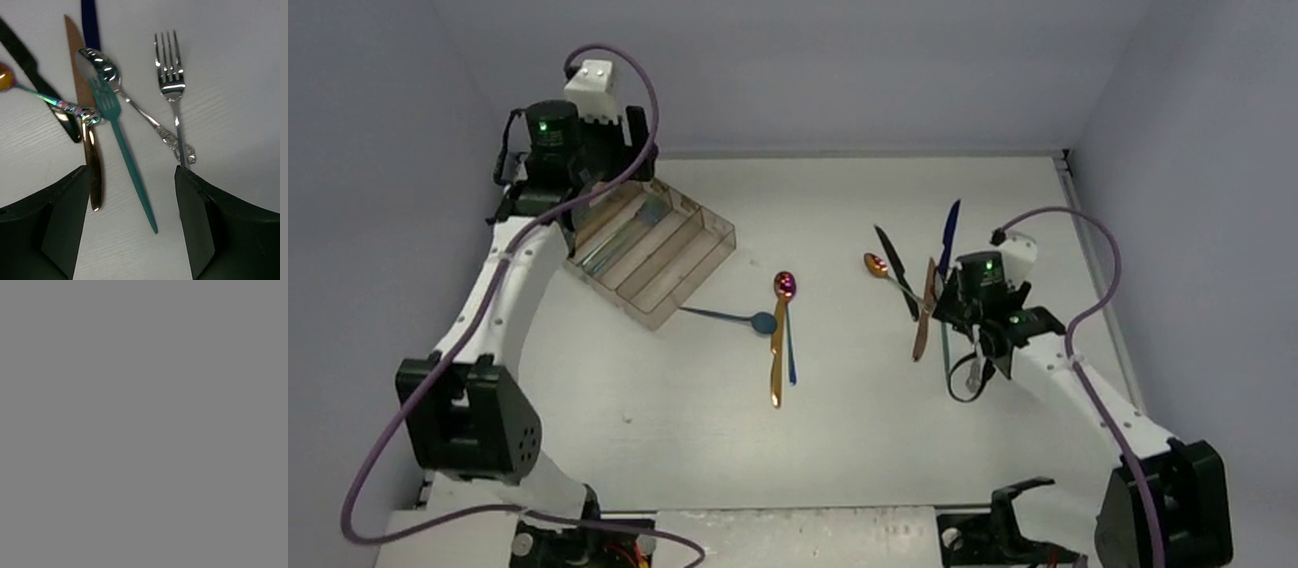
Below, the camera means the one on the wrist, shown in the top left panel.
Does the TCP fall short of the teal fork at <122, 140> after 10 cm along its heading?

No.

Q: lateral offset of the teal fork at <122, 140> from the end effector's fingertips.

It's 1.0 cm to the left.

